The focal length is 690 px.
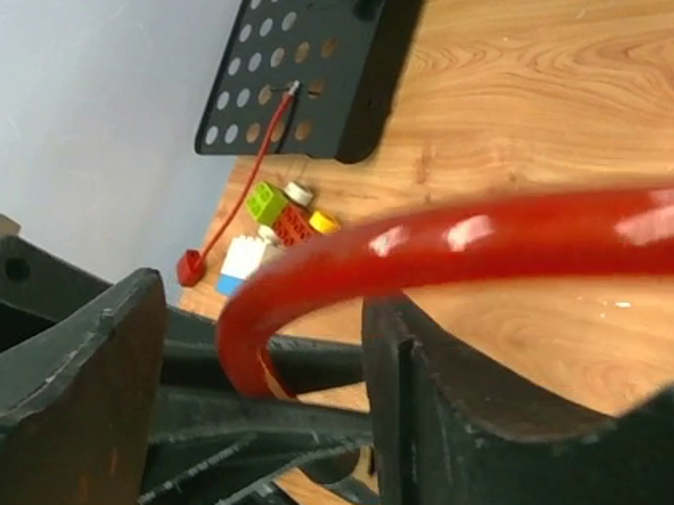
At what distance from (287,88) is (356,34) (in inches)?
3.74

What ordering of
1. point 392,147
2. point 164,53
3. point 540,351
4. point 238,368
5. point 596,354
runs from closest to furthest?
1. point 238,368
2. point 596,354
3. point 540,351
4. point 392,147
5. point 164,53

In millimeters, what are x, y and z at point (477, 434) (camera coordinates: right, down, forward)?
(12, 16, 63)

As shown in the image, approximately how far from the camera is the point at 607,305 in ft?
1.337

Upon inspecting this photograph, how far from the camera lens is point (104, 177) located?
0.788 metres

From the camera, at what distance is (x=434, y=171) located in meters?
0.550

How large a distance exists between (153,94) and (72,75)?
98mm

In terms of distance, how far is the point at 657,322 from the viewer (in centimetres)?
38.3

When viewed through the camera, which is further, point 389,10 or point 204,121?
point 204,121

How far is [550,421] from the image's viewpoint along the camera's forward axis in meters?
0.069

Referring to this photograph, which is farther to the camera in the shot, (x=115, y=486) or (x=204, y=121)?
(x=204, y=121)

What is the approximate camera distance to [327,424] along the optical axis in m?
0.198

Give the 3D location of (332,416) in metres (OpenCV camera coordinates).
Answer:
(-0.002, 0.046, 0.200)

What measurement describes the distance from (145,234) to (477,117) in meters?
0.462

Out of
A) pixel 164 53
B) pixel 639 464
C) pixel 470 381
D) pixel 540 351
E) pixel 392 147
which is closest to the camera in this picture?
pixel 639 464

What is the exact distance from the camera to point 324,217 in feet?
1.997

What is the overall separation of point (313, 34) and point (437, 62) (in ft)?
0.489

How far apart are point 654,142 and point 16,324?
372 mm

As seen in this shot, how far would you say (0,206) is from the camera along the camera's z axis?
72.7 cm

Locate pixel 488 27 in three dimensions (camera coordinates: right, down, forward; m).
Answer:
(0.123, -0.185, 0.558)

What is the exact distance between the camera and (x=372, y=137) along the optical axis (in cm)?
61.0

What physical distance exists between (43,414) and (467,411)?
0.155ft

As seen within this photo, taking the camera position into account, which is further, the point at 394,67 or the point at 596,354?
the point at 394,67
